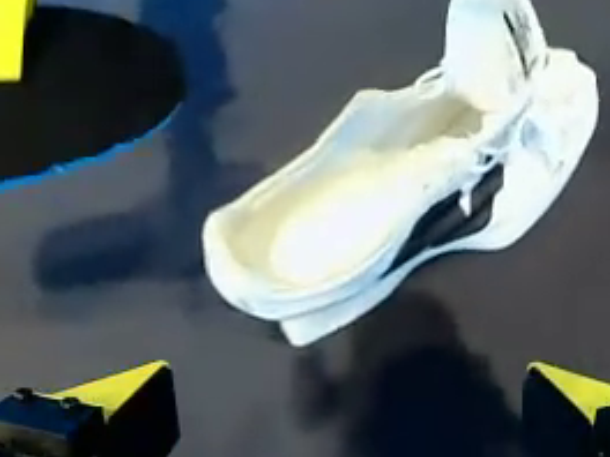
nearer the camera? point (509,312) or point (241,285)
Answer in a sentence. Of point (509,312) and point (241,285), the camera is closer to point (241,285).
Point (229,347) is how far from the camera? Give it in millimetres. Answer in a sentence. From the viewpoint of this photo, point (229,347) is 340 millimetres away.
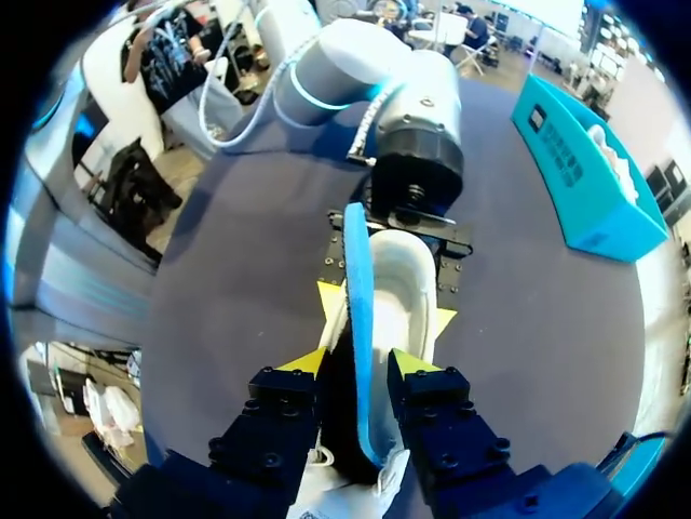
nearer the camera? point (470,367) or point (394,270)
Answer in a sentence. Of point (470,367) and point (394,270), the camera is closer to point (394,270).
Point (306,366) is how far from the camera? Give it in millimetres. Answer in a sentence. From the viewpoint of this photo, point (306,366) is 95 millimetres away.
